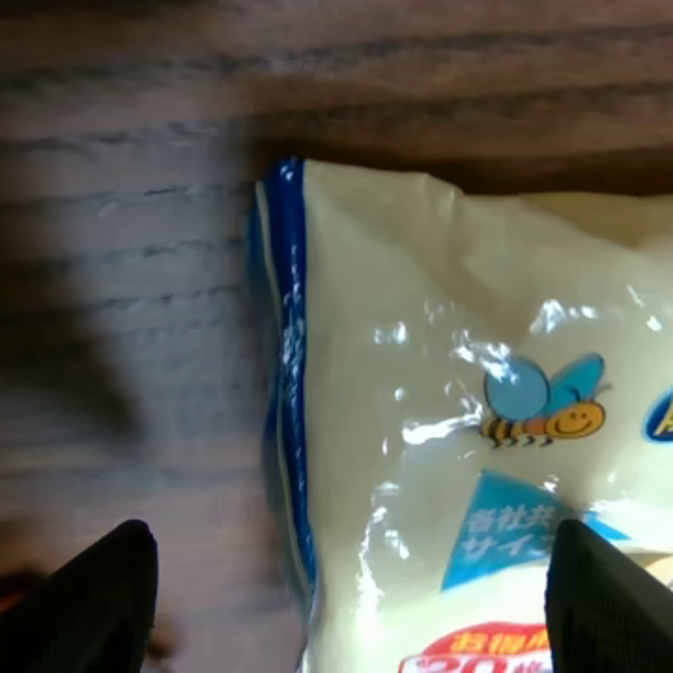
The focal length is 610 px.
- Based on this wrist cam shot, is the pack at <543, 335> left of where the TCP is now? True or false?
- False.
